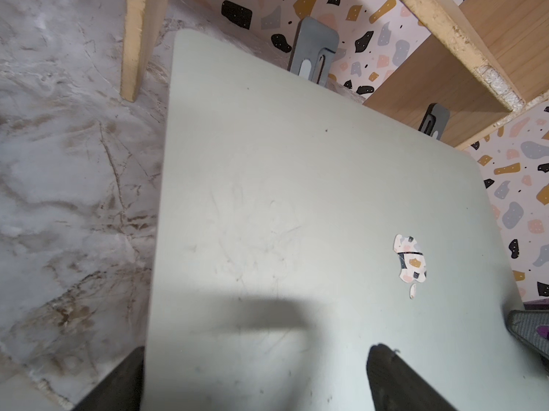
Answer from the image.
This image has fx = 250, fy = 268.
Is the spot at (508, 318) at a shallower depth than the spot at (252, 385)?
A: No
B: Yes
A
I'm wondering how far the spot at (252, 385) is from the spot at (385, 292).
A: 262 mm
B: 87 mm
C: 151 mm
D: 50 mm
B
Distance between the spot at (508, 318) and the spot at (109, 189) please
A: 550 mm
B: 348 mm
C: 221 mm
B
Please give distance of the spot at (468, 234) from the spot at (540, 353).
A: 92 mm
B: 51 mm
A
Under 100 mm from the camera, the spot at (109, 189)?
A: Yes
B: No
B
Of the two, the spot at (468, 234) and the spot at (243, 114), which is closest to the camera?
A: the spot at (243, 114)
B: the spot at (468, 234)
A
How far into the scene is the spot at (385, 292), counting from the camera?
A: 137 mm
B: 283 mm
A
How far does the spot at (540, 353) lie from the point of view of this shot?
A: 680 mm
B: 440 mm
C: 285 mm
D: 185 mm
D
